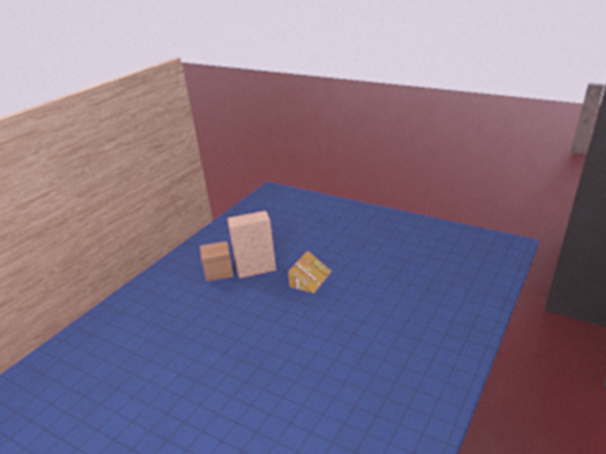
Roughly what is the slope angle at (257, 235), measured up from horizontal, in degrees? approximately 90°
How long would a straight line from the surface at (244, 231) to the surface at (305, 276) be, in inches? approximately 6.4 in
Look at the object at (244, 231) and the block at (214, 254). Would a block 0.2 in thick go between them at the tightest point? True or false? true
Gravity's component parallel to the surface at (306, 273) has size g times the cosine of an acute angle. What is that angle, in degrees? approximately 55°
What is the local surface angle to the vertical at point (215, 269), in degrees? approximately 0°
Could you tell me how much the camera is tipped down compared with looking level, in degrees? approximately 31°
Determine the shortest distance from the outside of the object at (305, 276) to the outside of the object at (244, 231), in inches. approximately 2.4 in
